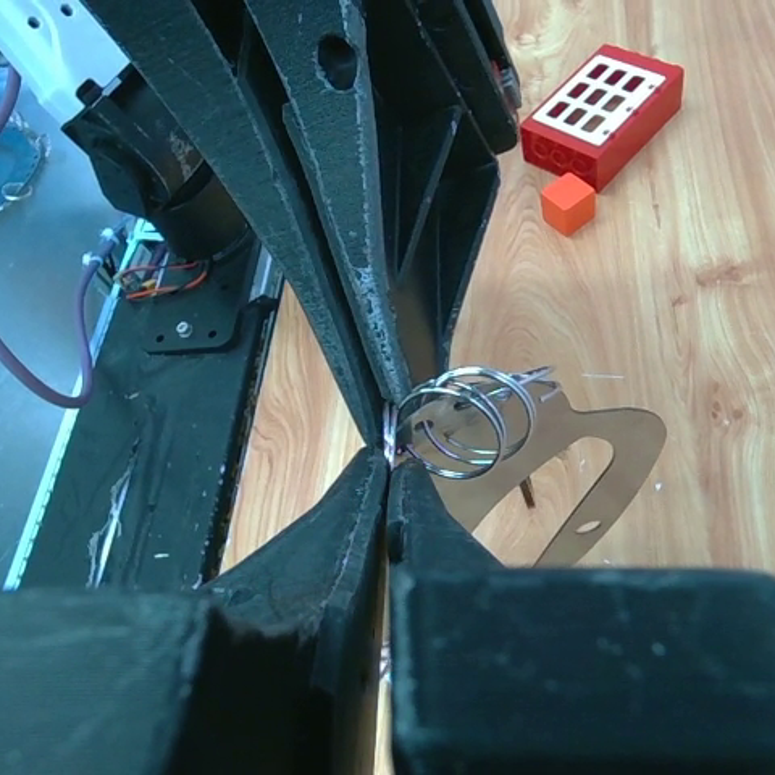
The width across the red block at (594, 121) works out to 69 mm.
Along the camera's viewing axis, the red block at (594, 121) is 450 mm out.
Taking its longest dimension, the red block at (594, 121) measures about 104 mm.
